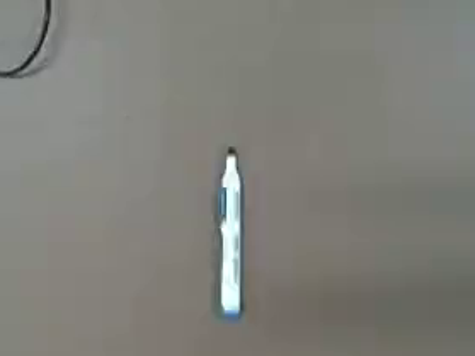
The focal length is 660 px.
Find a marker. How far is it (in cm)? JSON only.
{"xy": [227, 242], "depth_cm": 53.8}
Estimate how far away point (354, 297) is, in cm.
54.2
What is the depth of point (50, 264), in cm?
54.9
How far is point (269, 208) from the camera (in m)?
0.534
